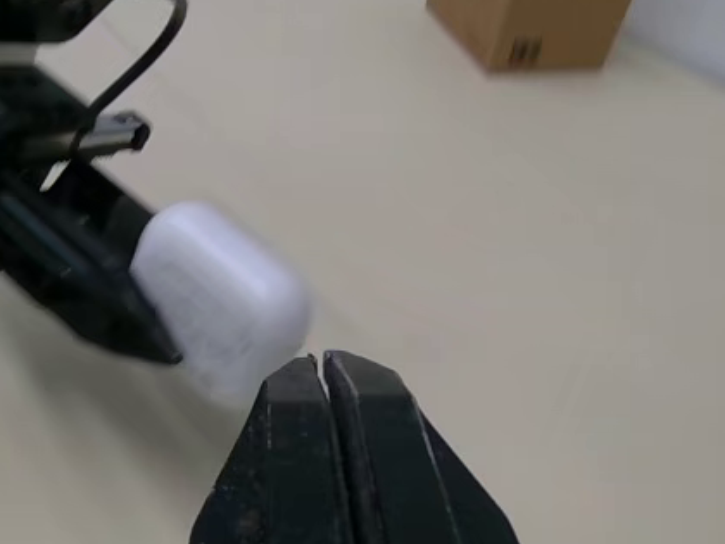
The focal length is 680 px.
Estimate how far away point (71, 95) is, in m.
0.22
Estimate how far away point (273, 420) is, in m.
0.07
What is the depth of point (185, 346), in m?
0.18
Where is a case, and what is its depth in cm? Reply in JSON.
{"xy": [218, 299], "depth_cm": 16.9}
